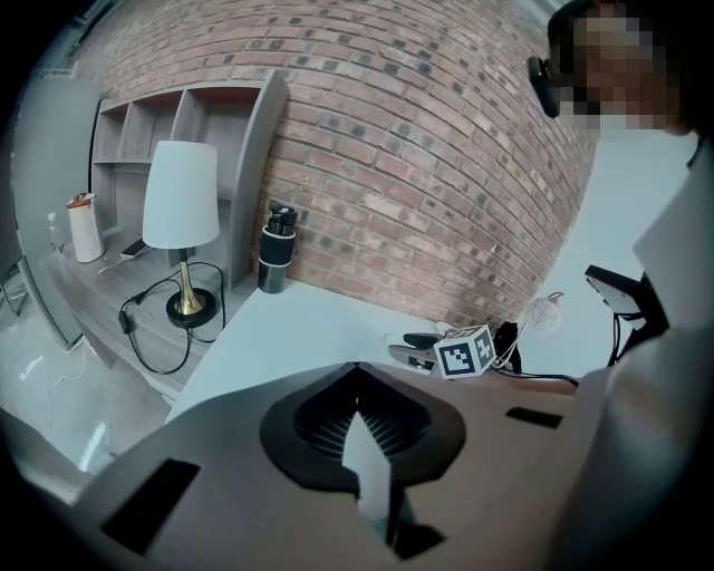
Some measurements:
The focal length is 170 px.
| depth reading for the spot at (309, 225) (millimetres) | 509 |
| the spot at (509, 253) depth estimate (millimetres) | 567 |
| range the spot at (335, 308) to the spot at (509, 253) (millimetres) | 755 |
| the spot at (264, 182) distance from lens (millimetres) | 435 |
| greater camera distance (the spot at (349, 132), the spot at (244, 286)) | spot at (244, 286) |
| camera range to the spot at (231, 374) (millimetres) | 257 |
